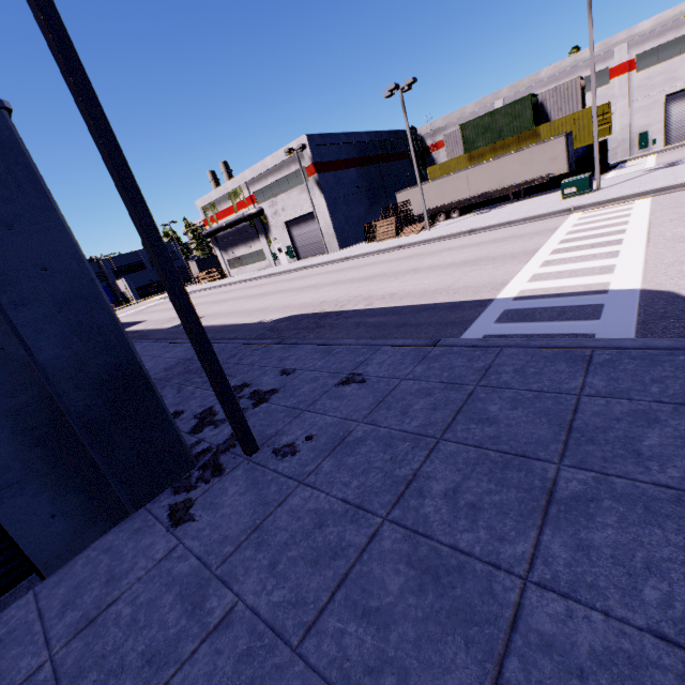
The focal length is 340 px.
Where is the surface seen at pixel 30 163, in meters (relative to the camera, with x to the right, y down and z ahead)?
(-3.48, -2.00, 3.82)

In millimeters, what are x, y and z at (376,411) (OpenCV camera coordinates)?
(507, 1038, 5148)

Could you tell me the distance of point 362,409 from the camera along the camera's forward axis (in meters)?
5.32

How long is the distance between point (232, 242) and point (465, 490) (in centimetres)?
4841

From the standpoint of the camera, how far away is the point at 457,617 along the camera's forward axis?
2.40 m

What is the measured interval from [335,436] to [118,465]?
2.86m

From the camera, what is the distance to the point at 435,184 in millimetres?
33250

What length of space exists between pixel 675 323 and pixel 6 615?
9.54m

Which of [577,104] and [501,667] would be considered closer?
[501,667]

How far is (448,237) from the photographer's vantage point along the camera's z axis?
2144cm

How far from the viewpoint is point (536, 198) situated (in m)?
25.4

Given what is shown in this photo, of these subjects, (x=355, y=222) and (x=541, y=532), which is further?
(x=355, y=222)

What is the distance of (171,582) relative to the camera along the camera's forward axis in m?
3.39

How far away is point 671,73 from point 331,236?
34172 millimetres

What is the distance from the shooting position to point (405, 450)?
13.7 feet

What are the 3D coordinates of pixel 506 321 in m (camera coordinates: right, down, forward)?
(3.55, -0.45, 7.39)

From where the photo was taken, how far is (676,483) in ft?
9.21

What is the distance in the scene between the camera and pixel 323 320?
1209 cm

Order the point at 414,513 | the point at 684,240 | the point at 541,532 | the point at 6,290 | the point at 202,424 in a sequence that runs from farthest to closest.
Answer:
the point at 684,240
the point at 202,424
the point at 6,290
the point at 414,513
the point at 541,532

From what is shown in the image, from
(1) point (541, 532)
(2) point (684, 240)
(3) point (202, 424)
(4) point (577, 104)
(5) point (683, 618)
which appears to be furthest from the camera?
(4) point (577, 104)

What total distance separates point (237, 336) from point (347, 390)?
896 centimetres

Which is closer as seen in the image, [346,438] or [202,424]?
[346,438]

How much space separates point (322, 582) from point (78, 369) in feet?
12.1
